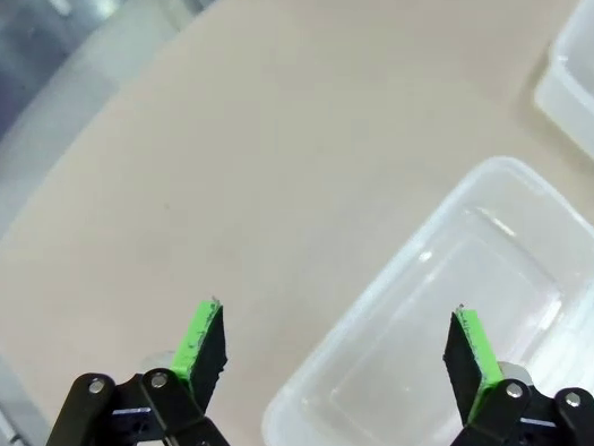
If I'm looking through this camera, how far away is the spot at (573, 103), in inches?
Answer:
Roughly 14 in from the viewpoint.
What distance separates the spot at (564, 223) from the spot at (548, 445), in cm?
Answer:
Roughly 41 cm.
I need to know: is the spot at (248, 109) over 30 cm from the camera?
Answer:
yep
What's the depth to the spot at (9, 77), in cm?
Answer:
The spot at (9, 77) sits about 147 cm away.
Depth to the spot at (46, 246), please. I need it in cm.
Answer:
I'd estimate 46 cm.
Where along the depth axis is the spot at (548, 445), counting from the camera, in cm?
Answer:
I'd estimate 8 cm.
